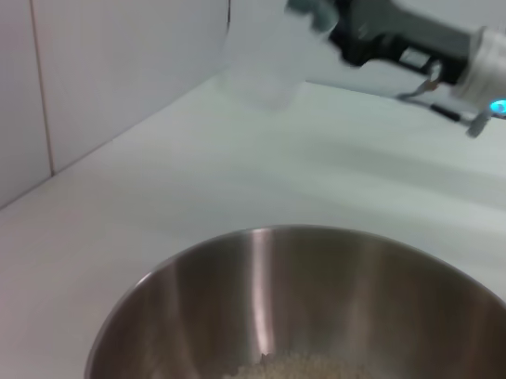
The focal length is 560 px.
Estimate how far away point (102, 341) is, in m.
0.260
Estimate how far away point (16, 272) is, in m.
0.435
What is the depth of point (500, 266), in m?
0.488
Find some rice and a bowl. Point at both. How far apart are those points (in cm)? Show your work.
Rice: at (293, 365), depth ~ 35.7 cm
Bowl: at (356, 297), depth ~ 35.8 cm
Offset across the image ~ 5.8 cm
Depth offset = 35.8 - 35.7 = 0.1 cm
Straight-line distance = sqrt(offset across the image**2 + depth offset**2) = sqrt(5.8**2 + 0.1**2) = 5.8 cm
